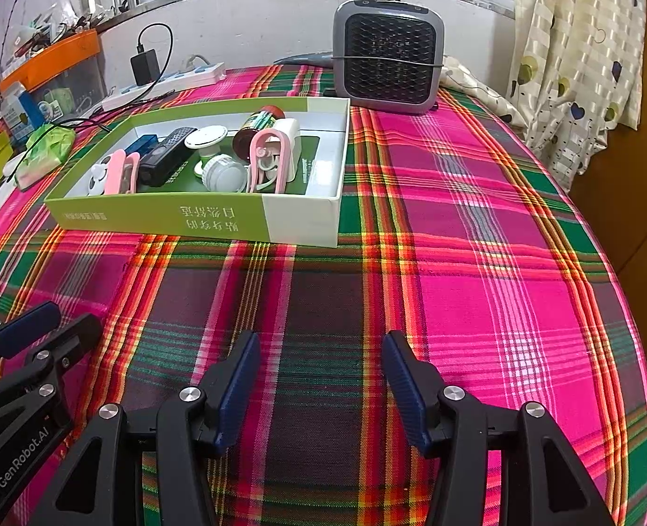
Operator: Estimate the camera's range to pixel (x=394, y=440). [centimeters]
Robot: Approximately 9.8 centimeters.
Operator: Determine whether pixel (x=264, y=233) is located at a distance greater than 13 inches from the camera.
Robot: nope
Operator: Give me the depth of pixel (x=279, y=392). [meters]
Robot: Looks like 0.112 meters.
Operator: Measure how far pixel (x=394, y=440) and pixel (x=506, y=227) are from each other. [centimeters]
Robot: Around 16.1 centimeters, point to point.
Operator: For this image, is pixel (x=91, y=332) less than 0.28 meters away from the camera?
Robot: yep
